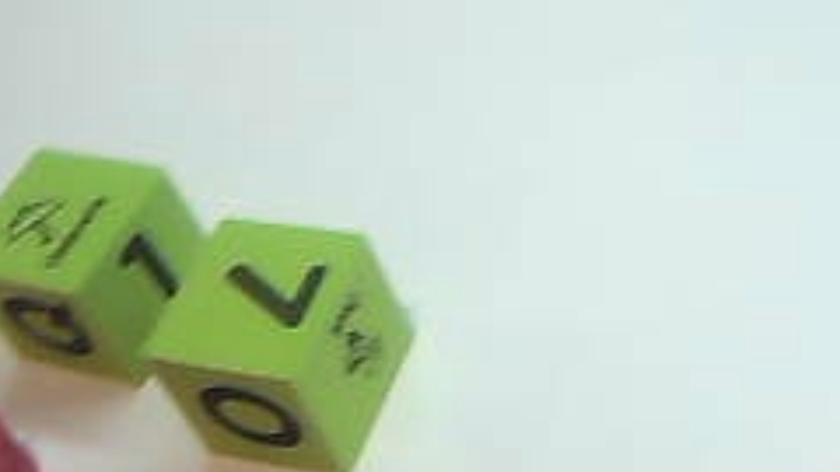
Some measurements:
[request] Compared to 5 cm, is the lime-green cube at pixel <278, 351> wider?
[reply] Yes.
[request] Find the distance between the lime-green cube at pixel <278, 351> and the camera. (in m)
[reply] About 0.43 m.
